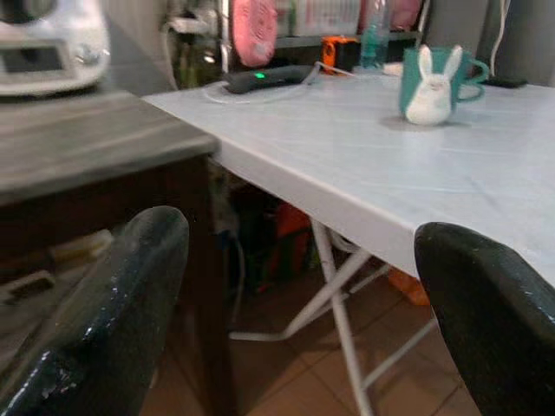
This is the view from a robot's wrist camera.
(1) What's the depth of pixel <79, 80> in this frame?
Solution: Estimated at 67.2 cm.
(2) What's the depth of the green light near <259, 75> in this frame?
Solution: Estimated at 70.3 cm.
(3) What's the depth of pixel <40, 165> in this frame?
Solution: Estimated at 40.0 cm.
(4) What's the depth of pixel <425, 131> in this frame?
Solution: Estimated at 48.5 cm.
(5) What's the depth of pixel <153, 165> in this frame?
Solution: Estimated at 41.8 cm.
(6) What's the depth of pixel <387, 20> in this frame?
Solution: Estimated at 93.6 cm.
